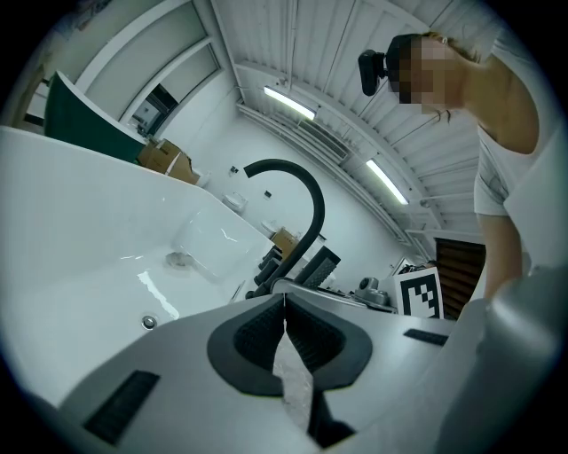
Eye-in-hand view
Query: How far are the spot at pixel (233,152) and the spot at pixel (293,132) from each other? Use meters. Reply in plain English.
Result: Around 1.70 m, point to point.
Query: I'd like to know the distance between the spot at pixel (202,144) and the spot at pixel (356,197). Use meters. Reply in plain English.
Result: Roughly 4.40 m in a straight line.
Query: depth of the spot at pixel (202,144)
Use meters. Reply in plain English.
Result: Around 2.92 m.
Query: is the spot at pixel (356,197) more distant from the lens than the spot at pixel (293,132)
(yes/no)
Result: yes
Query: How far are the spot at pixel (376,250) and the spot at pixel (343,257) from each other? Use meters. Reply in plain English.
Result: Around 1.13 m.
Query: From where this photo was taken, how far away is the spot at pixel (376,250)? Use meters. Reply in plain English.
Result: Its depth is about 3.56 m.
